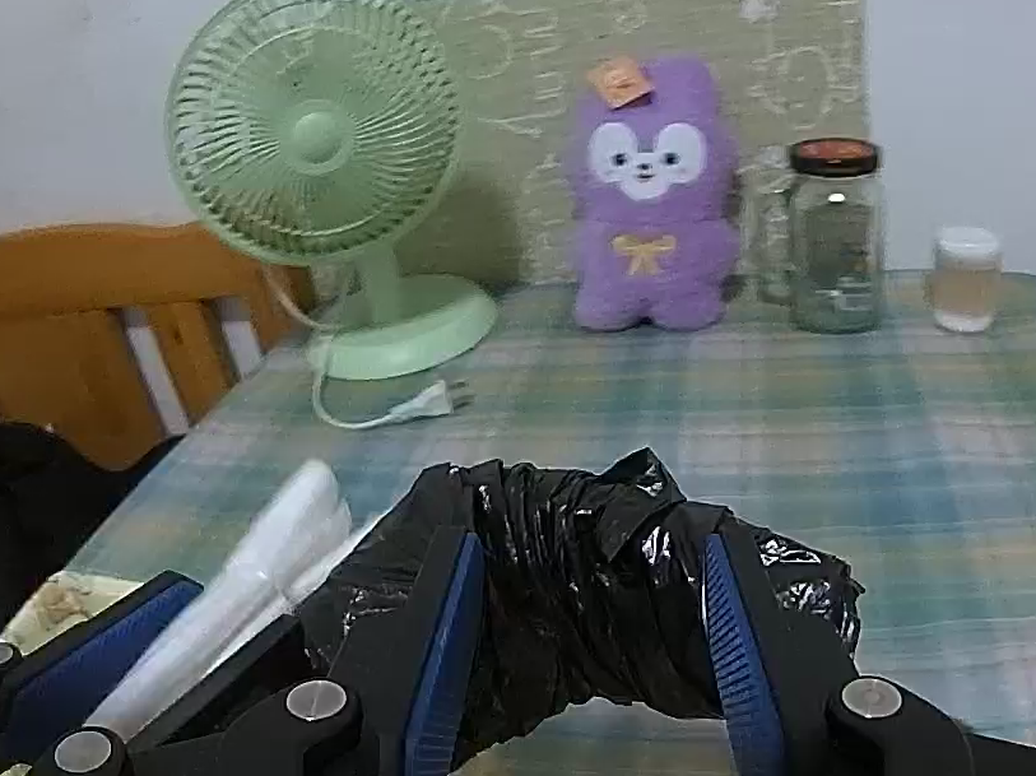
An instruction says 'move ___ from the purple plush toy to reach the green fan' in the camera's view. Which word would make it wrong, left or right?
right
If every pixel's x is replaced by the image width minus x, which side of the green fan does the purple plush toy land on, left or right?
left
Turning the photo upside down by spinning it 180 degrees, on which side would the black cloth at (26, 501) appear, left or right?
right
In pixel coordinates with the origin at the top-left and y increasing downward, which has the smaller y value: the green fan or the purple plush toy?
the green fan
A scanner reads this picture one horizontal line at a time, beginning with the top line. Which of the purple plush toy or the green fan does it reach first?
the green fan
